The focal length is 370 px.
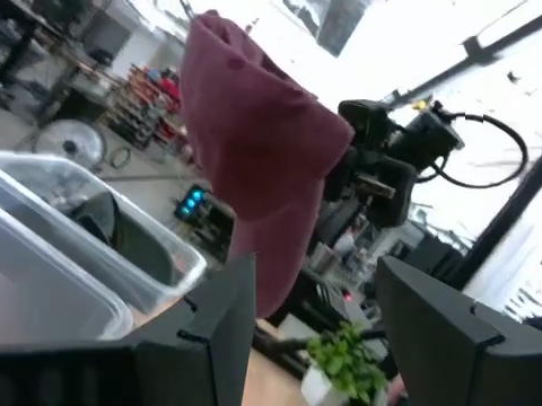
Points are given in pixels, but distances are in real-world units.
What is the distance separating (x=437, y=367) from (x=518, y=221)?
0.744 m

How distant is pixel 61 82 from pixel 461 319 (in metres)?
4.406

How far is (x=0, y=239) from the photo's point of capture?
1.036 ft

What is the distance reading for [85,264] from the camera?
0.383m

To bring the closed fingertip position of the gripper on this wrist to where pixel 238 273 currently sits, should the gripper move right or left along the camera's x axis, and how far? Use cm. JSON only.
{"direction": "left", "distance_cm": 2.3}

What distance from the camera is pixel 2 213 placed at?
1.029 ft

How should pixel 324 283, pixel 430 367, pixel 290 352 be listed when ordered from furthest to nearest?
1. pixel 324 283
2. pixel 290 352
3. pixel 430 367

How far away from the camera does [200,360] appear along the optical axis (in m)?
0.054

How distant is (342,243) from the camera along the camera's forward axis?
3.684 ft

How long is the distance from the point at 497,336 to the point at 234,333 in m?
0.048

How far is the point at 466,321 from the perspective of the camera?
6.5 cm

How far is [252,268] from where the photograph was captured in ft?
0.308

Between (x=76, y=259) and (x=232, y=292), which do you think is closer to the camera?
(x=232, y=292)

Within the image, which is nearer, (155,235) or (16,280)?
(16,280)

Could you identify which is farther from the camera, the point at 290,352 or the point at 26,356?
the point at 290,352

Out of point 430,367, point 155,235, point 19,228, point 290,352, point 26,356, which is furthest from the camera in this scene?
point 290,352

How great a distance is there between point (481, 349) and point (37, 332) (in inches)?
14.75

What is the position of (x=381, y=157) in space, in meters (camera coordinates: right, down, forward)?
(0.113, -0.047, 0.370)

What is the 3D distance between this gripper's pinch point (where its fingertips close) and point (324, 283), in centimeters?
104.9

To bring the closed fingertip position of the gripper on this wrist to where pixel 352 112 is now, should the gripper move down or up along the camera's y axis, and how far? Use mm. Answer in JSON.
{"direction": "up", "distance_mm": 121}

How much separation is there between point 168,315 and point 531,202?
2.569 feet

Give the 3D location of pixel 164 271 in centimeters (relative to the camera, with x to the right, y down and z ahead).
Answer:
(-14.4, 9.3, 50.2)

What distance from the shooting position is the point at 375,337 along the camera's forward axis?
29.79 inches

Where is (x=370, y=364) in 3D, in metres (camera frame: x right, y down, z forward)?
(0.189, 0.307, 0.678)

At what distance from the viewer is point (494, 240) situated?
2.188 ft

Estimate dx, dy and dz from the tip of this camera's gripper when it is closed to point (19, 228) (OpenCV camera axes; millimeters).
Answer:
(-225, 1, 204)

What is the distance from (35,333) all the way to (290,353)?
0.548 metres
